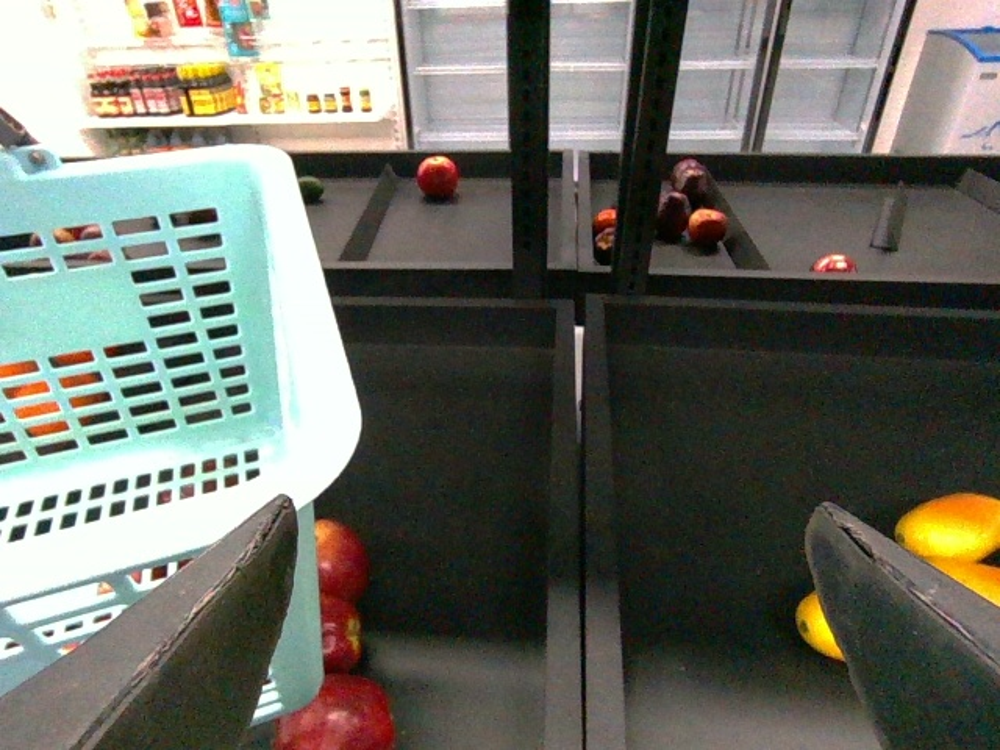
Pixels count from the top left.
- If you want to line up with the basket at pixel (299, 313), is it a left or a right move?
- left
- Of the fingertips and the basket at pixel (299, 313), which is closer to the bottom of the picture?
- the fingertips
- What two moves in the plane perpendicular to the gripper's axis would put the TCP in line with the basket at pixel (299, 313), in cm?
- left by 8.5 centimetres, then down by 2.6 centimetres
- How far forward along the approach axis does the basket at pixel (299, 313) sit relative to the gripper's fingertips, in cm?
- around 14.2 centimetres
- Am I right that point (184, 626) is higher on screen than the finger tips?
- no
